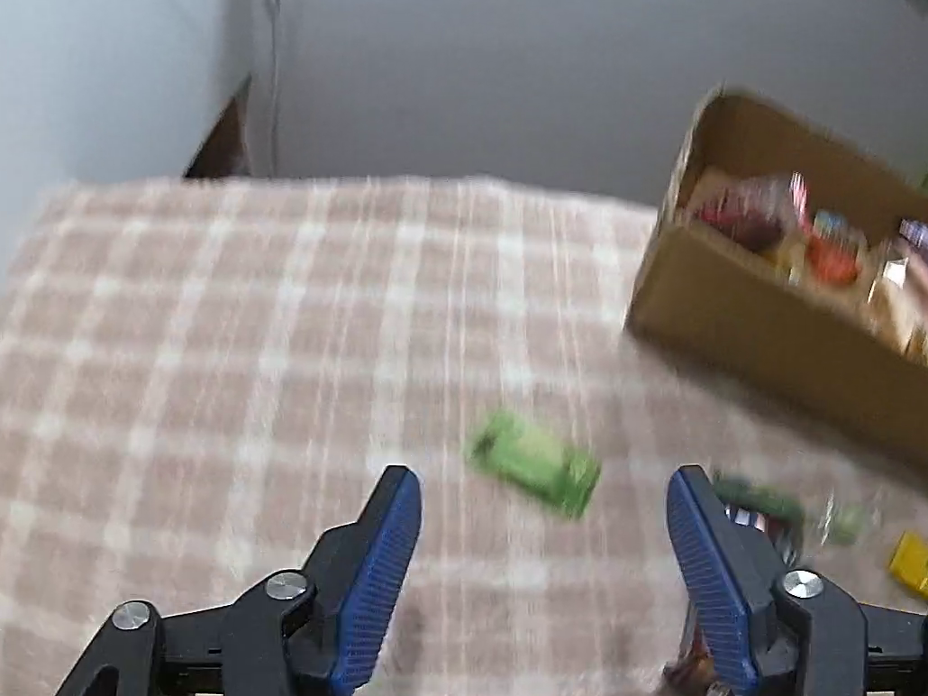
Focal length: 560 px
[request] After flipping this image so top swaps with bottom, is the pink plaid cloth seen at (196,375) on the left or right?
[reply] left
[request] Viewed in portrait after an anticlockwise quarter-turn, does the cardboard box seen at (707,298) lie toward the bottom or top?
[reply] top
